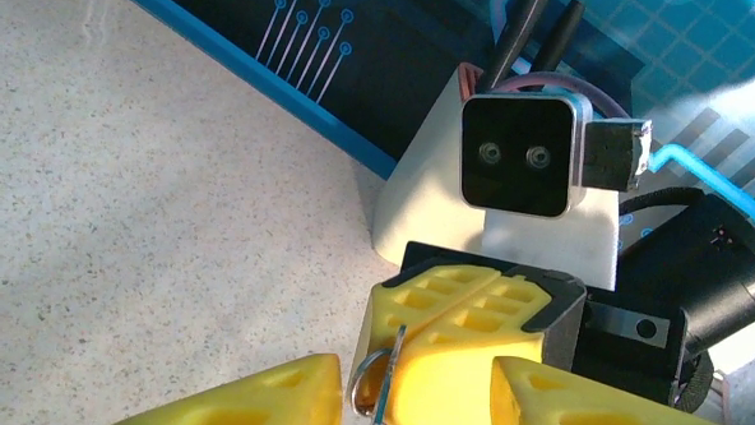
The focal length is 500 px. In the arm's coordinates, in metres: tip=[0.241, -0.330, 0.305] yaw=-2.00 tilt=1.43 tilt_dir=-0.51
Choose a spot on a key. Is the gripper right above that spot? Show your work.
Key: pixel (385, 388)
Going straight down, the gripper lands at: (386, 410)
Gap right in the picture ≈ -0.002 m
Gap up in the picture ≈ 0.004 m
Picture right, in the arm's axes = (cos(yaw), sin(yaw)) = (cos(-2.00), sin(-2.00)) = (-0.416, -0.909)
Picture up, in the arm's axes = (-sin(yaw), cos(yaw)) = (0.909, -0.416)
Move = gap right × picture right + gap up × picture up = -0.002 × (-0.416, -0.909) + 0.004 × (0.909, -0.416) = (0.004, 0.000) m
New position = tip + move = (0.241, -0.330) + (0.004, 0.000) = (0.245, -0.330) m
Length of the move = √(0.004² + 0.000²) = 0.004 m
Lined up (within 0.02 m)? 0.004 < 0.02, so yes
